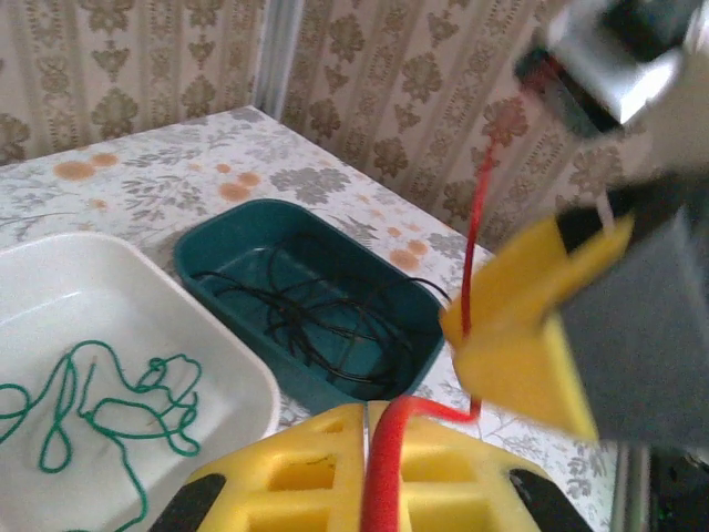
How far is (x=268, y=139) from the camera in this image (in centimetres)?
68.8

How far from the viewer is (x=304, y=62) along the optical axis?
0.733m

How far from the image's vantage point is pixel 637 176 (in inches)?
21.57

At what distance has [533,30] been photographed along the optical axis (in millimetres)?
538

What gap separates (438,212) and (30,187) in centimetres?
55.5

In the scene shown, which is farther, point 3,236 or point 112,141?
point 112,141

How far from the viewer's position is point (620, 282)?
99mm

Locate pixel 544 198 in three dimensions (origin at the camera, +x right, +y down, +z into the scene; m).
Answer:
(0.270, -0.098, 0.623)

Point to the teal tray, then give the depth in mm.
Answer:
(212, 249), 420 mm

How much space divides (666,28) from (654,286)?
7.2 centimetres

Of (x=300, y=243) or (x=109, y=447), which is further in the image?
(x=300, y=243)

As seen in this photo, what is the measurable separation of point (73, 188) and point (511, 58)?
1.834ft

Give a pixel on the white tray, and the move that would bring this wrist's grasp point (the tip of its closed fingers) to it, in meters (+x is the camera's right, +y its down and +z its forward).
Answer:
[67,278], offset (-0.247, -0.024, 0.266)

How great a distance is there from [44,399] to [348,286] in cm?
28.0

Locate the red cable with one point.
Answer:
[471, 256]

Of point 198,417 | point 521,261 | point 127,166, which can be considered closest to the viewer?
point 521,261

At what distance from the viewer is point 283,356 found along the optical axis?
32.2cm

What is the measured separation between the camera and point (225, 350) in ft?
1.073

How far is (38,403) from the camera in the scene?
30.5 cm

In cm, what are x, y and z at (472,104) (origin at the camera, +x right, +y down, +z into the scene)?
(16.4, -23.3, 61.8)
